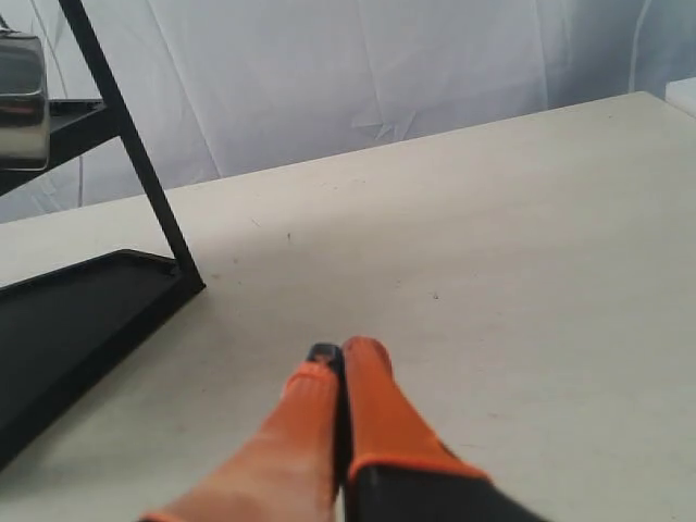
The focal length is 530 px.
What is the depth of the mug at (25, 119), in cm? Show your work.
True size ≈ 7.5 cm
Endpoints: (25, 34), (25, 170)
Apparent size = 170 - 34 = 136 px
Depth = focal length · true size / apparent size = 530 · 7.5 / 136 = 29.2 cm
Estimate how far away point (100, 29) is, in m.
0.667
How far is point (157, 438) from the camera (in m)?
0.350
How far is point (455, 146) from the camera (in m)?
0.626
